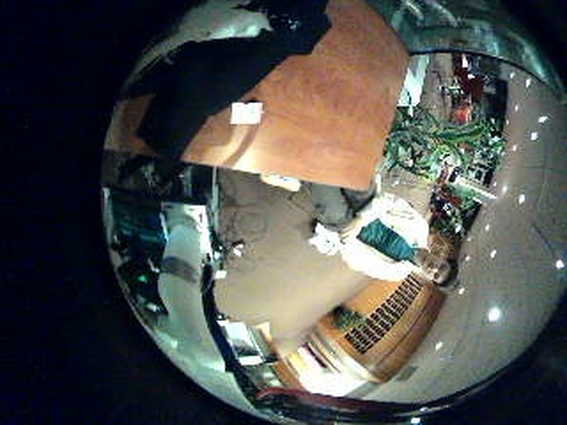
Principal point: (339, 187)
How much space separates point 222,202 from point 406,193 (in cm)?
302.5

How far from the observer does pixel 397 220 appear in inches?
30.93

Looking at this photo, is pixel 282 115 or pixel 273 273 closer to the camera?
pixel 282 115

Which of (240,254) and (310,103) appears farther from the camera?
(240,254)

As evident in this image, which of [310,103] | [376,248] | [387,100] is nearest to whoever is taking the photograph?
[310,103]

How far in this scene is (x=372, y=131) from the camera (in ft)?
1.292

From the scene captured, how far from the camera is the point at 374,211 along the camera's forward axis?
0.772m

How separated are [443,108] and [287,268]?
498.0 cm

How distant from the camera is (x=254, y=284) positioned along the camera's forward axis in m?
1.175

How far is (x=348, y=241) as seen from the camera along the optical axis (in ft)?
2.412

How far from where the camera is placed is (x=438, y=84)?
2270mm

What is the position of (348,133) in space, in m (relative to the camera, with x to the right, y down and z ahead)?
(0.022, -0.142, 0.339)

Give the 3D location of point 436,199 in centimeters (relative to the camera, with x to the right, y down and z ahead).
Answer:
(366.2, 45.7, 433.0)

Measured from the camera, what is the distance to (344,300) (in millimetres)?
3246

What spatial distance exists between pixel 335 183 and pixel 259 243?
46.39 inches

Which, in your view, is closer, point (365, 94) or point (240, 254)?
point (365, 94)

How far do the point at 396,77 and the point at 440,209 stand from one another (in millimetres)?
5664

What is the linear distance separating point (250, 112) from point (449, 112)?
523.2 centimetres

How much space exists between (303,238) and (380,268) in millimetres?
943

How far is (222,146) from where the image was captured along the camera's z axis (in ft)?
0.583

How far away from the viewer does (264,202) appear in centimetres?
101.9

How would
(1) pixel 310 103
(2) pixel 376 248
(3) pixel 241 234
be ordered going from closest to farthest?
1. (1) pixel 310 103
2. (2) pixel 376 248
3. (3) pixel 241 234

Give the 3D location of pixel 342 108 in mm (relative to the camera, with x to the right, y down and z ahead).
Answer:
(7, -194, 300)
